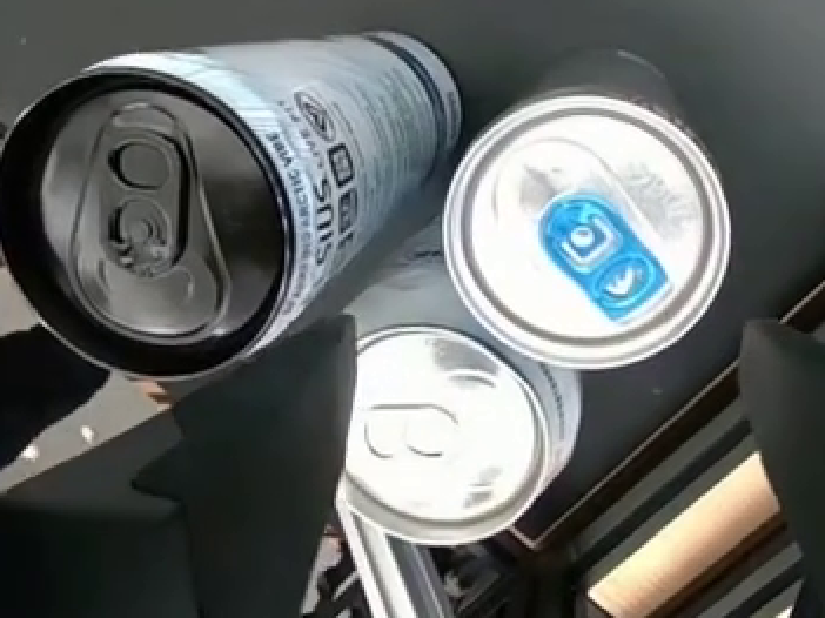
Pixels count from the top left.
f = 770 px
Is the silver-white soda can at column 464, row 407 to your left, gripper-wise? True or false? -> true
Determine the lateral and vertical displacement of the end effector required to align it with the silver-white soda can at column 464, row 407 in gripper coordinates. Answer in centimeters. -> The gripper should go 1.4 centimeters left and 4.6 centimeters down.
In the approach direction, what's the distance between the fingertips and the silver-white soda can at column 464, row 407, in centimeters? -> 4.8 centimeters from the fingertips.
